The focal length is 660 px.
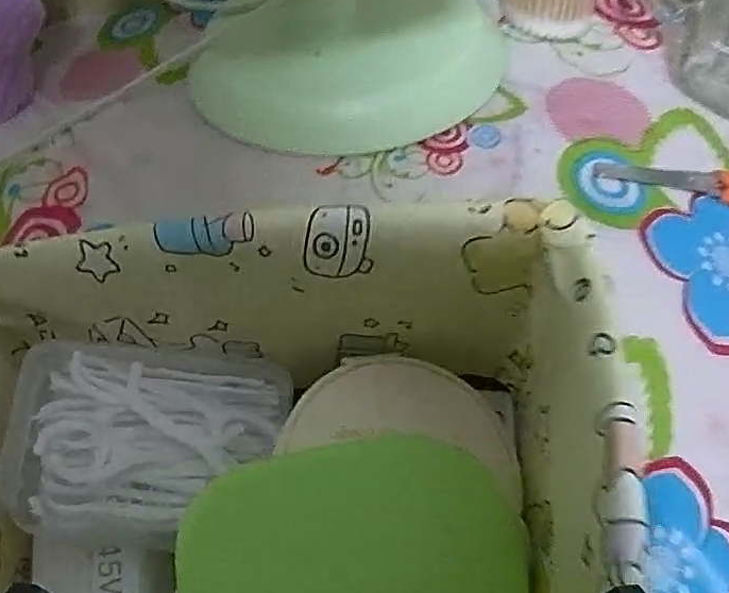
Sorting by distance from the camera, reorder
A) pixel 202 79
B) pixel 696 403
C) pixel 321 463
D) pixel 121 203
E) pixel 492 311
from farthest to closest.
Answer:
pixel 202 79
pixel 121 203
pixel 696 403
pixel 492 311
pixel 321 463

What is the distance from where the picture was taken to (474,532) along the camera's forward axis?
0.164 metres

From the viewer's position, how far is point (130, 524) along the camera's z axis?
179 mm

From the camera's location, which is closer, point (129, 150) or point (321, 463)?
point (321, 463)

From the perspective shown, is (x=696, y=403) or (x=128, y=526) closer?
(x=128, y=526)

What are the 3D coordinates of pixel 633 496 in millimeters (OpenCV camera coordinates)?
(56, 39, 122)

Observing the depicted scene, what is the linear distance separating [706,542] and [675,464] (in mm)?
32

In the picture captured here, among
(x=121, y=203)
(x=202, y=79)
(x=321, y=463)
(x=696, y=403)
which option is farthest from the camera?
(x=202, y=79)

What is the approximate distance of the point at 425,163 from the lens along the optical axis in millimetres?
307

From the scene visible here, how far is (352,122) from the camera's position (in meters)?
0.311

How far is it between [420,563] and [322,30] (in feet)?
0.885

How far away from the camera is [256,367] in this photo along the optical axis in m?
0.207

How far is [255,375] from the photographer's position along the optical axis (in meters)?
0.204

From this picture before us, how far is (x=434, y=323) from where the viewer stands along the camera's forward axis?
192 mm

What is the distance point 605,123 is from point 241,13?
0.208m

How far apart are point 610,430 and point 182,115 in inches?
11.36

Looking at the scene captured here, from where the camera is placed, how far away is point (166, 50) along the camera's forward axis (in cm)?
37.8

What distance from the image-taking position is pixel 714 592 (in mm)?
195

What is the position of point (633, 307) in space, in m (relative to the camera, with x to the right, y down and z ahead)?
(0.113, 0.002, 0.259)

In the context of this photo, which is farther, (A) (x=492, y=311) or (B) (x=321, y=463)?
(A) (x=492, y=311)

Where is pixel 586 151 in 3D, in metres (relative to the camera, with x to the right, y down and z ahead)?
(0.109, -0.074, 0.307)

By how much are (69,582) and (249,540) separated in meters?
0.079

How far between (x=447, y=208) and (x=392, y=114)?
0.540 ft
